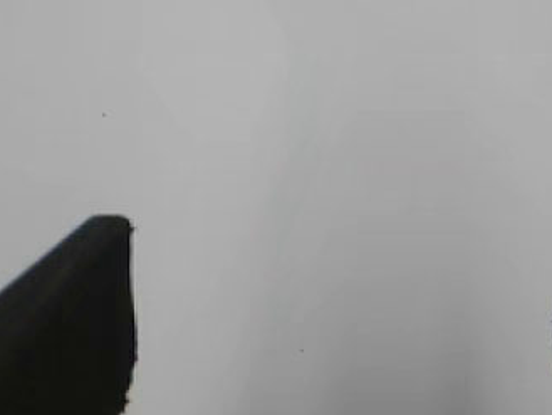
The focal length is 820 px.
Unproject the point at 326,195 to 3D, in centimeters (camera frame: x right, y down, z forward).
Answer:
(2.3, -0.5, 37.7)

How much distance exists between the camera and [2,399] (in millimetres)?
83

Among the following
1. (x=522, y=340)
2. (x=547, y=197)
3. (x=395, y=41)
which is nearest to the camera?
(x=522, y=340)

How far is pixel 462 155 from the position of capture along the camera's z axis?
0.389m

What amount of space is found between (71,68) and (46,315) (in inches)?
13.18

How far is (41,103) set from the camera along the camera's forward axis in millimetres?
401

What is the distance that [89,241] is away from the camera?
0.362 ft

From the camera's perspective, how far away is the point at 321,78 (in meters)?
0.410

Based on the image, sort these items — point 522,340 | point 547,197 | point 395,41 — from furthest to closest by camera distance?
point 395,41
point 547,197
point 522,340

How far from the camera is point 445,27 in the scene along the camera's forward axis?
42.7 cm

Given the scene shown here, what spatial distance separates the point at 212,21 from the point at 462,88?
5.30 inches

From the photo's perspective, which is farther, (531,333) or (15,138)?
(15,138)

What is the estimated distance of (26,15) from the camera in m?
0.426

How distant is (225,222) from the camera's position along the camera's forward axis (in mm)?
371

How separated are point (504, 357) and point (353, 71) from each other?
0.158 meters

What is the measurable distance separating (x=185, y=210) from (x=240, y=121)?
0.173 ft

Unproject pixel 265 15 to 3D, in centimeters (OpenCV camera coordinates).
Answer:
(-0.6, -10.1, 43.0)

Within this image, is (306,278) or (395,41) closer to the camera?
(306,278)

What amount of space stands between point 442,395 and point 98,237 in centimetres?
25.1

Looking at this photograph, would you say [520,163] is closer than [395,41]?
Yes

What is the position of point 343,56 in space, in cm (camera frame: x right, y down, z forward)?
(3.4, -7.7, 41.7)

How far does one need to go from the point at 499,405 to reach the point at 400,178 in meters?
0.108

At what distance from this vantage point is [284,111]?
0.399 meters
